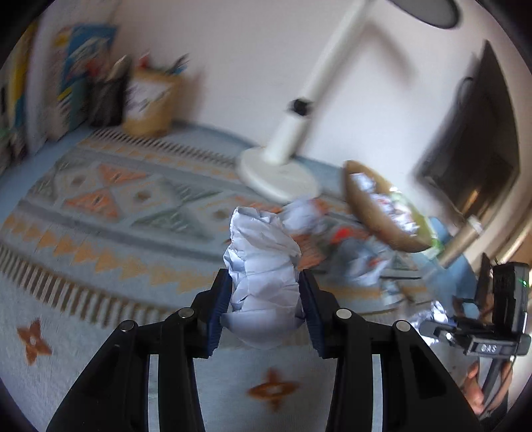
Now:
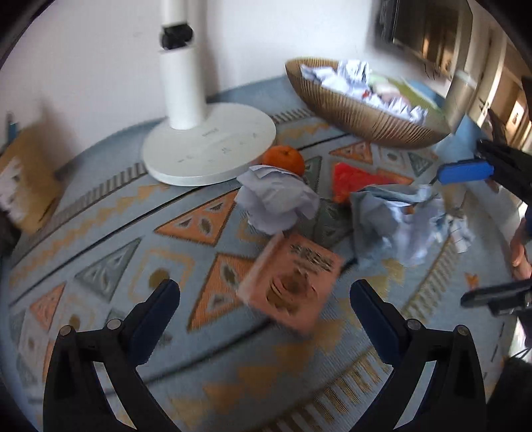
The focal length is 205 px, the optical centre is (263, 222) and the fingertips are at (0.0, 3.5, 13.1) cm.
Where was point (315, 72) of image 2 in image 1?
[360, 175]
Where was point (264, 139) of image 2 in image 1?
[309, 194]
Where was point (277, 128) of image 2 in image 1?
[320, 195]
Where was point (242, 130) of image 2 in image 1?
[300, 182]
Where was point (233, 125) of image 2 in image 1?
[298, 176]
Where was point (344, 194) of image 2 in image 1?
[339, 240]
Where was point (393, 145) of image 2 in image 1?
[385, 241]
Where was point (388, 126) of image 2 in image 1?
[386, 226]
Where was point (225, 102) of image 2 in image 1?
[300, 162]
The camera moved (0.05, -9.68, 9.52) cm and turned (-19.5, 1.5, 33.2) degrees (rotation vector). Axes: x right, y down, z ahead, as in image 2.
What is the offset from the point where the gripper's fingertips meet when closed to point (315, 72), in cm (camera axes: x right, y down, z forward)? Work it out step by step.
Match in image 1: (360, 175)
Lens distortion: too large to triangulate
Depth by eye ≈ 19.2 cm
Right of the camera ≈ 6.2 cm
Down from the camera ≈ -18.0 cm
Offset = (right, down, depth) − fingertips = (6.2, -18.0, 19.2) − (0.0, 3.5, 13.1) = (6.2, -21.5, 6.1) cm
If I closed now, would that point be between the fingertips? no
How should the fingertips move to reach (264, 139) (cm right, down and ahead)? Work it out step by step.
Match in image 1: (309, 194)
Lens distortion: small
With the camera's turn undone = (309, 194) rotated by (19.5, -1.5, -33.2) degrees = (262, 98)
Parallax in y = 98 − 139 = -41 px
Pixels from centre = 98 − 222 = -124 px
Depth = (focal length × move down − pixels from centre × move ahead) / parallax = (205 × (-9.68) − (-124) × 9.52) / (-41) = (-1984.4 − (-1180.48)) / (-41) = -803.92 / (-41) = 19.6 cm
Right of the camera ≈ 0.0 cm
Down from the camera ≈ -8.4 cm
Offset = (right, down, depth) − fingertips = (0.0, -8.4, 19.6) − (0.0, 3.5, 13.1) = (0.0, -11.9, 6.5) cm
If I closed now, would that point be between the fingertips? no
